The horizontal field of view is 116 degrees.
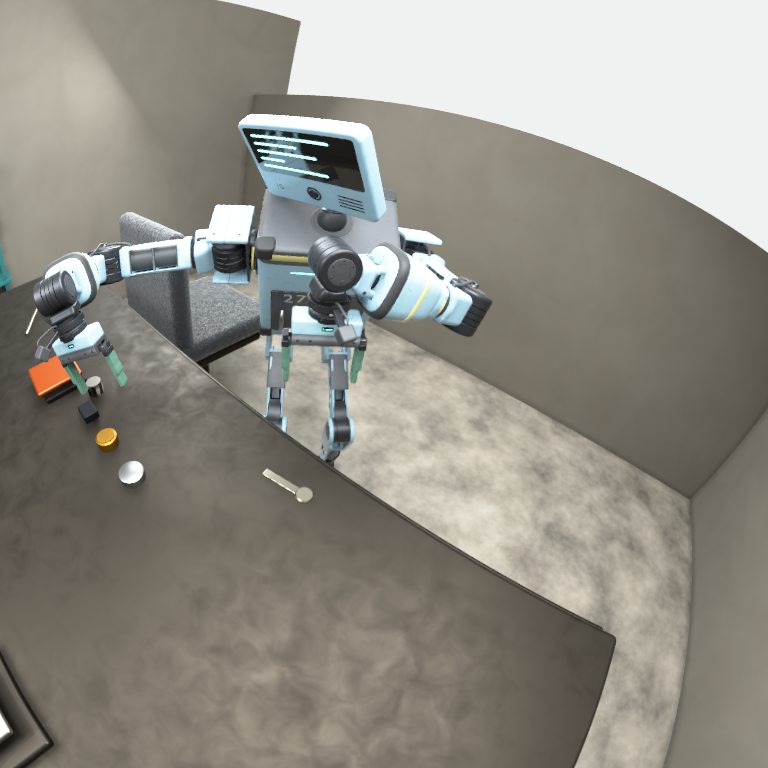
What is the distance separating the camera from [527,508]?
173.3 cm

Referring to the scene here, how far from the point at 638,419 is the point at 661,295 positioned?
792 millimetres

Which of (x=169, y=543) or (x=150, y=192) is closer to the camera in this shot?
(x=169, y=543)

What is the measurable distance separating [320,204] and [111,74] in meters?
2.40

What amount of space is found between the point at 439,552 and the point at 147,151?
9.940 ft

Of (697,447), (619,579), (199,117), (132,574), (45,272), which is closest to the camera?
(132,574)

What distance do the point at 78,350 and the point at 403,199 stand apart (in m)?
2.17

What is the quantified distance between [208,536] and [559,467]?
1955 mm

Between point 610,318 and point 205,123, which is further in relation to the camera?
point 205,123

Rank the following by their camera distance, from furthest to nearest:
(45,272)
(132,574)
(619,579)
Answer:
(619,579), (45,272), (132,574)

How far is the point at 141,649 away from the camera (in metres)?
0.39

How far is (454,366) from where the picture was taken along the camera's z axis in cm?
261.1

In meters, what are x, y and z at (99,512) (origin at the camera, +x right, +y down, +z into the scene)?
(-0.534, 0.241, 0.545)

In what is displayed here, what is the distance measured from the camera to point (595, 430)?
220.7 cm

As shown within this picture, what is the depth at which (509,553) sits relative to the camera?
1.51 metres

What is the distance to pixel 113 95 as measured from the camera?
5.037 feet

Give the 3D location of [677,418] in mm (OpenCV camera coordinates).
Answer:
(1797, 211, 1839)

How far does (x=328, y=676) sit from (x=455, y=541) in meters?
1.18

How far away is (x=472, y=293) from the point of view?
0.69 metres

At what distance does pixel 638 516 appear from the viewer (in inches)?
70.18

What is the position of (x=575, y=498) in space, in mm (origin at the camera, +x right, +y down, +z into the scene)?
(1046, 625, 1832)

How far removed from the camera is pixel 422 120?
6.336 feet

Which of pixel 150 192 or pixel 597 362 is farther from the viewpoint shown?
pixel 150 192
